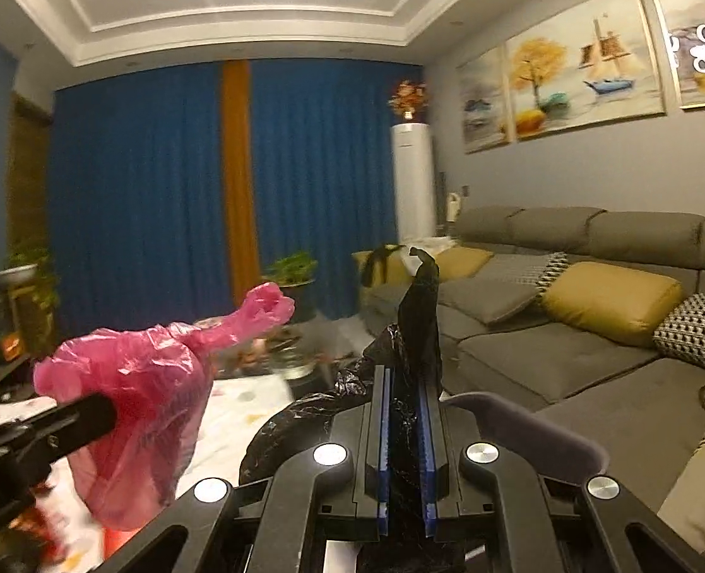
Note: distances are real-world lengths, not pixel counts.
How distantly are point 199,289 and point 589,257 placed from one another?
287.1cm

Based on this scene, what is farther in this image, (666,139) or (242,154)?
(242,154)

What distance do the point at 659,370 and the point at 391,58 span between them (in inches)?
134.52

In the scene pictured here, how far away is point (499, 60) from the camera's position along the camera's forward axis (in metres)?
2.353

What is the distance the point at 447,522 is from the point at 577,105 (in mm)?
2384

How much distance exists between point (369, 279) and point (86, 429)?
273.0 cm

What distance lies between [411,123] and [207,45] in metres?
1.899

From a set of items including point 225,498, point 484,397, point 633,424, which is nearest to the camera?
point 225,498

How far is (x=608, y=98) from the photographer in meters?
1.564

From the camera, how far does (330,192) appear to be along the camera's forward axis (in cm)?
335.4

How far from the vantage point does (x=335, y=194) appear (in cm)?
336.9

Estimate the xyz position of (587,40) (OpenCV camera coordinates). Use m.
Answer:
(1.270, -1.402, 1.565)

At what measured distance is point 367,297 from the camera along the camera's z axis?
8.975 ft

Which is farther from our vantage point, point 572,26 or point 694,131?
point 572,26

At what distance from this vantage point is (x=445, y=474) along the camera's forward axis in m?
0.073

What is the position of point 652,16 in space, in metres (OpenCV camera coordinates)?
(1.401, -1.339, 1.111)

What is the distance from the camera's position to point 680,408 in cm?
71.0

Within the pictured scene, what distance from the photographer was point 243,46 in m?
2.722

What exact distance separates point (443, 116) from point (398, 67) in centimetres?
72.0

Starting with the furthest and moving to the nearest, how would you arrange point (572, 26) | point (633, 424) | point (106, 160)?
1. point (106, 160)
2. point (572, 26)
3. point (633, 424)

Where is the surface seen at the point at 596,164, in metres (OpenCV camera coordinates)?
(1.316, -0.677, 1.753)

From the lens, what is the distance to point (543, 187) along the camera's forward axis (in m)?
2.223
